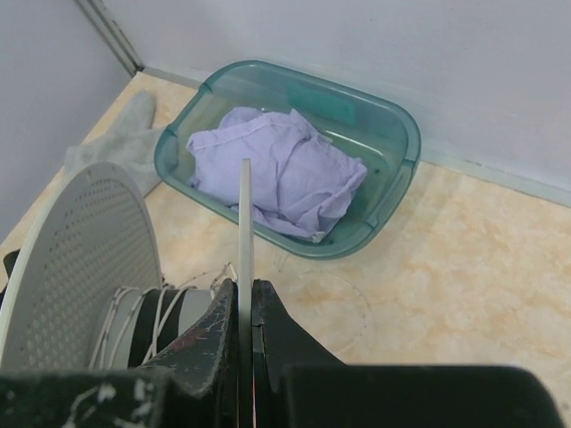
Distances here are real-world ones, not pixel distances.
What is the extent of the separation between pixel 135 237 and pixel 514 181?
1.802 feet

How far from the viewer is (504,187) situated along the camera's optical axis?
59.6 cm

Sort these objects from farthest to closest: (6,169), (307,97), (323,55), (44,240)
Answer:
(6,169) > (307,97) > (323,55) > (44,240)

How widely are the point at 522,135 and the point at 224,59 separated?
18.99 inches

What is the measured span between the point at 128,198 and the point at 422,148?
21.29 inches

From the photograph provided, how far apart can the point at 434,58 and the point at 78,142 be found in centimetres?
70.9

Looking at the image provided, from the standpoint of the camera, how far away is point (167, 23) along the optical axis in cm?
75.3

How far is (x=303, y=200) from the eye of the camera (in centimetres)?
58.7

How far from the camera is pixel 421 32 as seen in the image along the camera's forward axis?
0.51 meters

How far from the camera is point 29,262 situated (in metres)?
0.13

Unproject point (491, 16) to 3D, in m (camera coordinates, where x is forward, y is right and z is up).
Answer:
(0.448, 0.206, 0.198)

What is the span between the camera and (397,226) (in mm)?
605

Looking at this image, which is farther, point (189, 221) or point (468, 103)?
point (189, 221)

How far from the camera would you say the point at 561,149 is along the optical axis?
545mm

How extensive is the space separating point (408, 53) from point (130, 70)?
24.61 inches

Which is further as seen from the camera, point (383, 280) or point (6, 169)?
point (6, 169)

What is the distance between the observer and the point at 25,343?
122mm

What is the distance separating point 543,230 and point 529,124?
133mm

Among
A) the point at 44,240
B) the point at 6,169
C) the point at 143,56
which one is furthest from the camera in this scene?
the point at 143,56

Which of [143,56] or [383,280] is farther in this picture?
[143,56]

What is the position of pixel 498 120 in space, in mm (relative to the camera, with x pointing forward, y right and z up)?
(560, 267, 117)

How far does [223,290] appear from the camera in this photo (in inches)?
5.02

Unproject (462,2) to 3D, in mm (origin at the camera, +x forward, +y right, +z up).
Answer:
(451, 178, 214)
